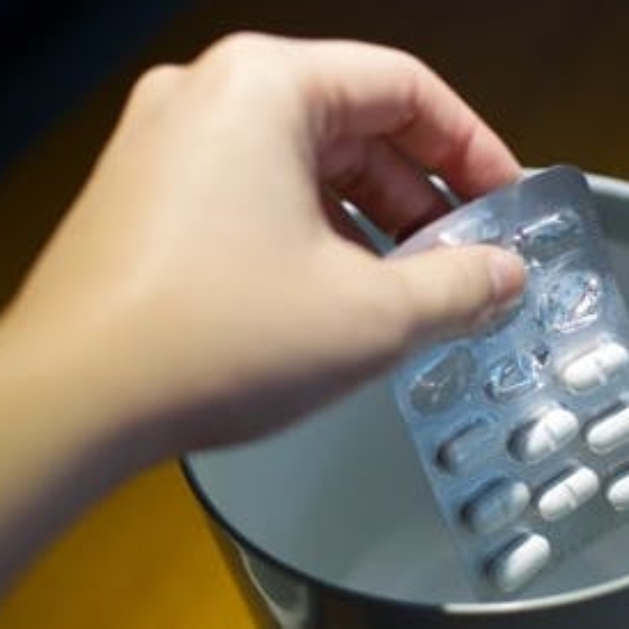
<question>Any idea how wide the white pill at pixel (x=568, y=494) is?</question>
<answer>Something like 0.9 cm.</answer>
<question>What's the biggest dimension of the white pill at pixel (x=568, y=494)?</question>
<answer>close to 1.7 cm</answer>
